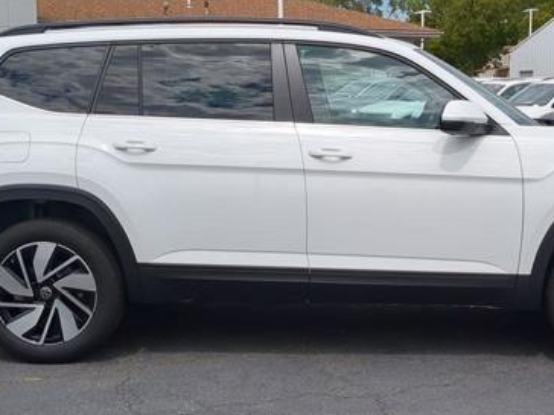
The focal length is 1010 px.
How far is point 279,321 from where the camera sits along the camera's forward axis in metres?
6.57

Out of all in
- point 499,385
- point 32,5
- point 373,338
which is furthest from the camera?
point 32,5

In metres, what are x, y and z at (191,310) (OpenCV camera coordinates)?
(-0.59, 0.71, 6.91)

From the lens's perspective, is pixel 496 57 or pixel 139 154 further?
pixel 496 57

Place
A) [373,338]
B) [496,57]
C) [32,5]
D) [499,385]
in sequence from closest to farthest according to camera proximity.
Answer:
[499,385] < [373,338] < [32,5] < [496,57]

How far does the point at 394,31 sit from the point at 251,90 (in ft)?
128

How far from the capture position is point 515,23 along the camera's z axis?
207 feet

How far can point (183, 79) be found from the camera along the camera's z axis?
5628 mm

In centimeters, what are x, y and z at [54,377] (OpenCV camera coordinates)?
(-120, 92, 545)

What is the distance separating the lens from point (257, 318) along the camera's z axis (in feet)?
21.8

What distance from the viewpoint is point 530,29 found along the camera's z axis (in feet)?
236

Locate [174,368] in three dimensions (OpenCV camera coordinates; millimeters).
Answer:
(-566, 890, 5566)

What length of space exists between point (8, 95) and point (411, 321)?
287 centimetres

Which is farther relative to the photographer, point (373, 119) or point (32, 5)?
point (32, 5)

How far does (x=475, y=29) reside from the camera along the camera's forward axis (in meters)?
59.9

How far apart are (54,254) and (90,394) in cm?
85

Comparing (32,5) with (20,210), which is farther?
(32,5)

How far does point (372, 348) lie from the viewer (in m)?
5.91

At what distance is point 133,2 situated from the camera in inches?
1812

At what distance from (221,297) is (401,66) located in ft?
5.28

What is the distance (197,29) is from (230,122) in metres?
0.64

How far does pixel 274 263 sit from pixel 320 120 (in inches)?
32.0

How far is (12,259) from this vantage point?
557 centimetres
